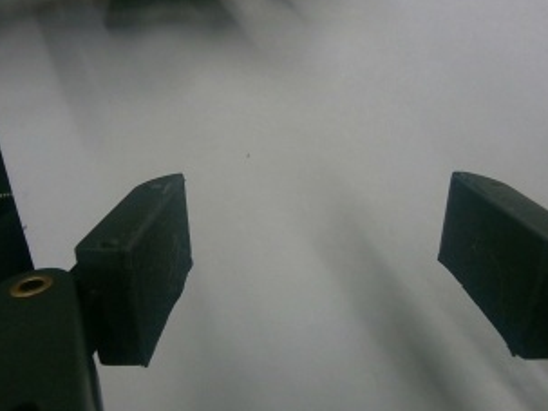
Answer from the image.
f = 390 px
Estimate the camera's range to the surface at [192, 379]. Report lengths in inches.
5.8 in

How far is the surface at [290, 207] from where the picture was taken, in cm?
16.9 cm

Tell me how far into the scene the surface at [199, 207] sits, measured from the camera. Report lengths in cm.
18.1 cm

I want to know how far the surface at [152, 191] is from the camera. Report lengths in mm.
94 mm

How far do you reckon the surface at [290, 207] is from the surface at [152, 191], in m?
0.084 m

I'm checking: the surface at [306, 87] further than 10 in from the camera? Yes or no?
No

